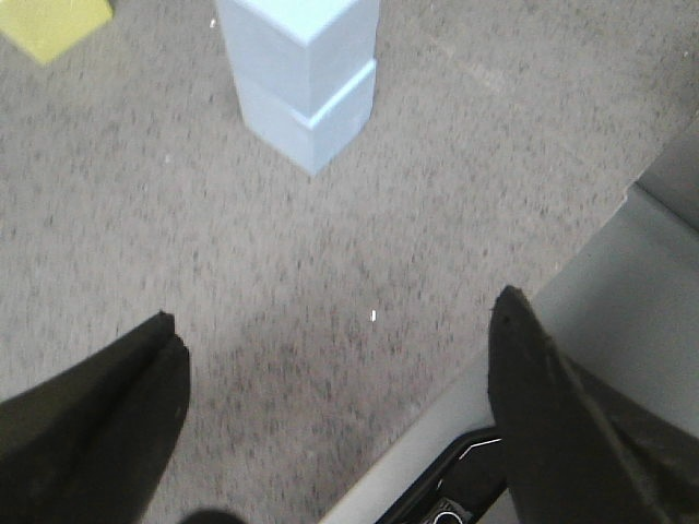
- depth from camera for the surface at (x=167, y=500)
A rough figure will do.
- 11 inches
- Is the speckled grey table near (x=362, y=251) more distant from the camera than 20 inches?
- No
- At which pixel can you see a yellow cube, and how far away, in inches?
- (x=50, y=22), 14 inches
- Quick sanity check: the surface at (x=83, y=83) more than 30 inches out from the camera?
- No
